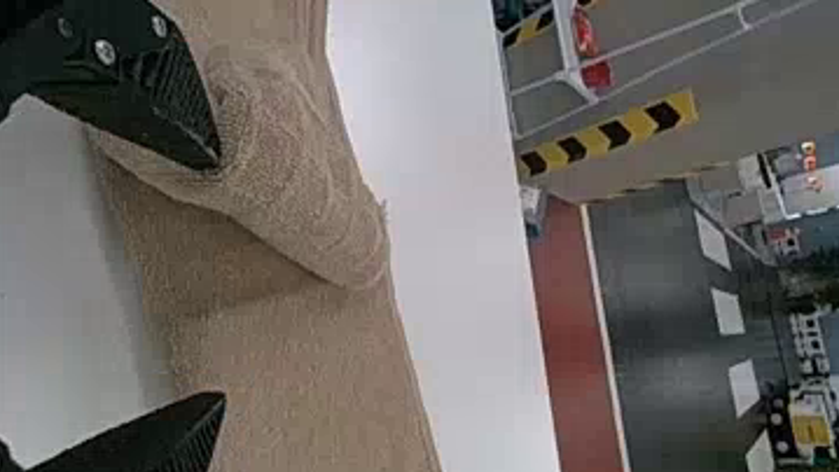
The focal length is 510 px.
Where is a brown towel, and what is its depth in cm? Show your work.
Pixel: (286, 311)
Endpoints: (152, 323), (386, 258)
Size in pixels = sqrt((386 - 152)^2 + (323 - 258)^2) = 243 px
Physical size ≈ 14.5 cm
Depth = focal length * physical size / size in pixels = 510 * 14.5 / 243 = 30.4 cm
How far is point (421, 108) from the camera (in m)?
0.45
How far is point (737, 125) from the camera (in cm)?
209.9
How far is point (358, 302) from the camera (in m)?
0.34
